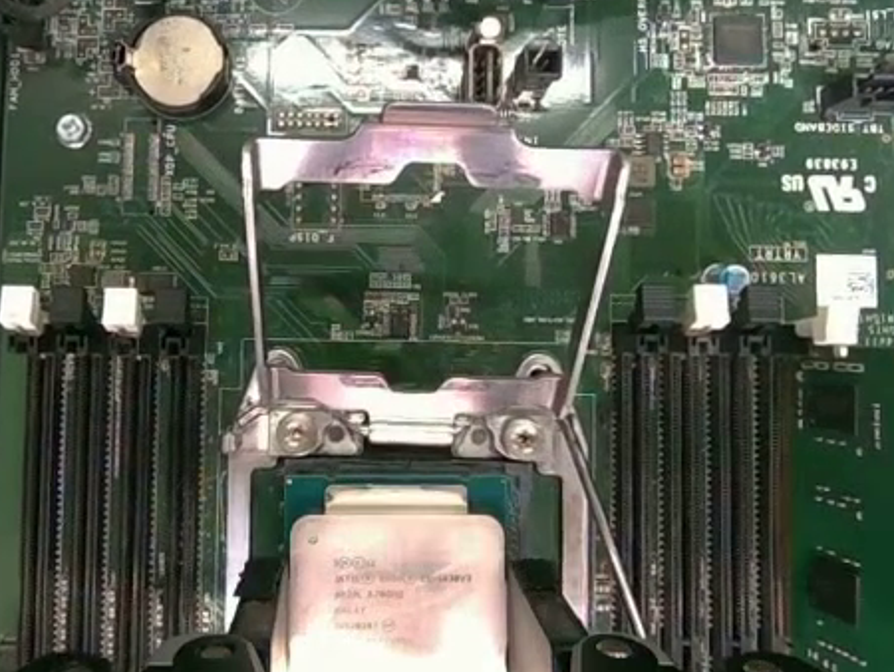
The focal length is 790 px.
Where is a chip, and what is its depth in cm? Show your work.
Pixel: (738, 32)
Opposite edges: (739, 14), (739, 66)
Span in the image = 66 - 14 = 52 px
Physical span ≈ 1.2 cm
Depth = focal length * physical span / span in the image = 790 * 1.2 / 52 = 18.2 cm
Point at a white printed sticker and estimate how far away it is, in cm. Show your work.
Pixel: (843, 275)
Opposite edges: (817, 281), (877, 281)
Span in the image = 877 - 817 = 60 px
Physical span ≈ 1.3 cm
Depth = focal length * physical span / span in the image = 790 * 1.3 / 60 = 17.1 cm
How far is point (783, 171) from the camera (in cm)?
17.0
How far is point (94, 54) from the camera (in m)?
0.175
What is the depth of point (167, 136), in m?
0.173
